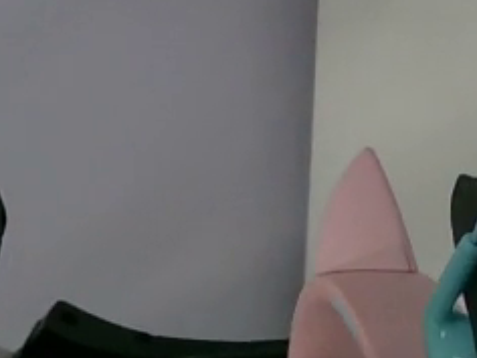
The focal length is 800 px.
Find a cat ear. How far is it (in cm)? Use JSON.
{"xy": [360, 237], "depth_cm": 24.1}
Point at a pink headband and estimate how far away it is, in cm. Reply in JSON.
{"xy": [360, 308], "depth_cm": 22.5}
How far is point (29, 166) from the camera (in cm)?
78.8
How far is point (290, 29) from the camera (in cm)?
88.8
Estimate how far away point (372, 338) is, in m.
0.21
